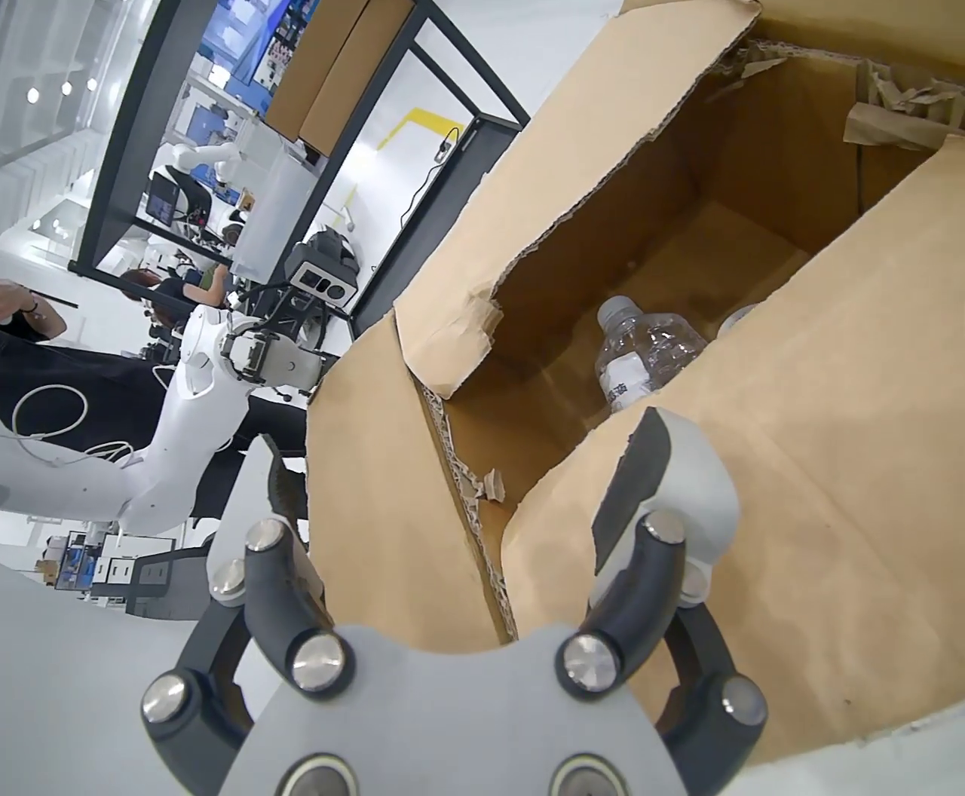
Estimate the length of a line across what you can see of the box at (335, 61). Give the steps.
True span ≈ 12.4 cm
Edges: (300, 42), (368, 80)
Span in the image = √((368 - 300)² + (80 - 42)²) = 78 px
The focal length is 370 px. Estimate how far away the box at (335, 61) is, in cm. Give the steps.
Depth = focal length × true span / span in the image = 370 × 12.4 / 78 = 58.8 cm
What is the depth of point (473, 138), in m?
1.006
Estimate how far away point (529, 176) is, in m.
0.211
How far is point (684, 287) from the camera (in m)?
0.288
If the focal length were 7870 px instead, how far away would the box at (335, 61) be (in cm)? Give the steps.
Depth = focal length × true span / span in the image = 7870 × 12.4 / 78 = 1251.1 cm
